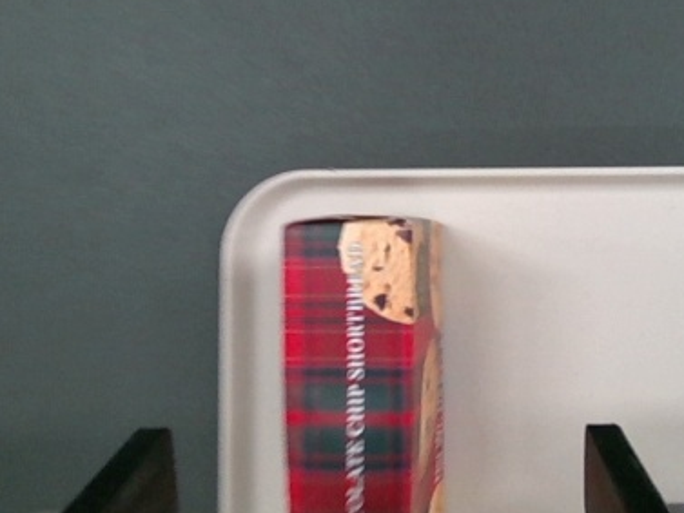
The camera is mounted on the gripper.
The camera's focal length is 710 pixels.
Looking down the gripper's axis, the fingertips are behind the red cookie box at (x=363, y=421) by 0.022m.
